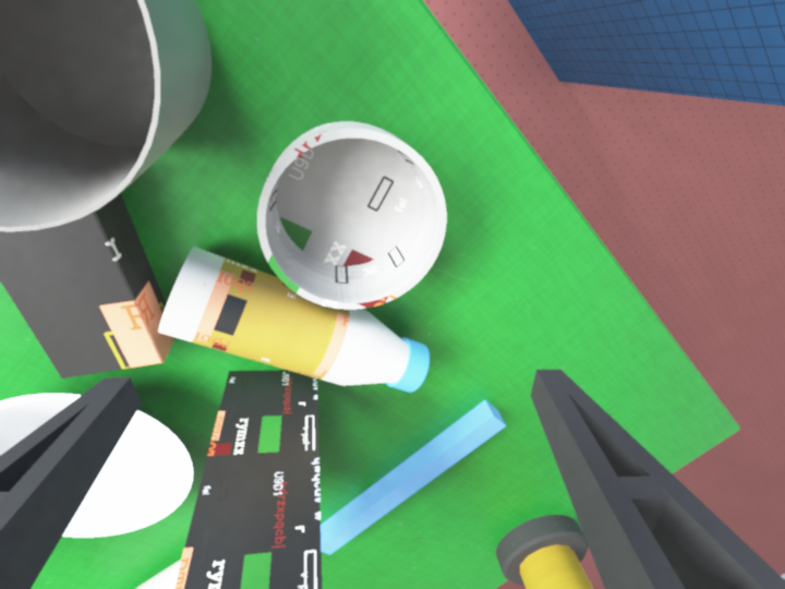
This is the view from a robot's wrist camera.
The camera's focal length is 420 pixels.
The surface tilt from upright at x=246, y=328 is 77 deg.
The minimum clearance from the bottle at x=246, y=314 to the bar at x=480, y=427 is 7.9 cm.
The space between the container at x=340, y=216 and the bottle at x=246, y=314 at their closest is 0.7 cm.
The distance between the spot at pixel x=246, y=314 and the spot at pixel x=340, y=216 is 6.9 cm.
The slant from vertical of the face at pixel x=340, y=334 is 47 deg.
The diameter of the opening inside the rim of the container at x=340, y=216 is 7.7 cm.
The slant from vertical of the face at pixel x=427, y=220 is 3 deg.
